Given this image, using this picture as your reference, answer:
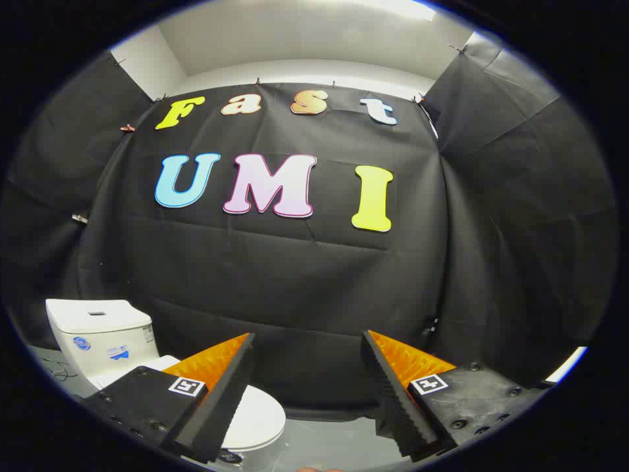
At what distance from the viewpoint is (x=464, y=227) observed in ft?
2.369

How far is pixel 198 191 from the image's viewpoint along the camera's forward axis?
83.5cm

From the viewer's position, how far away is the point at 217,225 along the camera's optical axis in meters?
0.798

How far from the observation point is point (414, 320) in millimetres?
725

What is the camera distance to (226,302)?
722 millimetres

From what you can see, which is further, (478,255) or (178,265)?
(178,265)

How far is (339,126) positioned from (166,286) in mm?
1158

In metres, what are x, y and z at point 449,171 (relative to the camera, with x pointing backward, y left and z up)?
(-0.822, -0.632, 0.354)

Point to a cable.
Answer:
(59, 373)

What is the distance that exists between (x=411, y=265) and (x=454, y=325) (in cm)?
34.2

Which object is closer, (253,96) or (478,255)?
(478,255)

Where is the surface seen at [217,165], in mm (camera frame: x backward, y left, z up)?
(-869, 444, 376)

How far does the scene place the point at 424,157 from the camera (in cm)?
89.8

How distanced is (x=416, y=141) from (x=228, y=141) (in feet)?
3.096

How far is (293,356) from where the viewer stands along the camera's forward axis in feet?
2.226

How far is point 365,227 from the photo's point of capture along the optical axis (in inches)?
31.75

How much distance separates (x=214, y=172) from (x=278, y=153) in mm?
306

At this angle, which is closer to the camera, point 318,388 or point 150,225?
point 318,388

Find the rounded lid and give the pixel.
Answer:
(260,420)

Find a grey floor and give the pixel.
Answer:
(339,442)
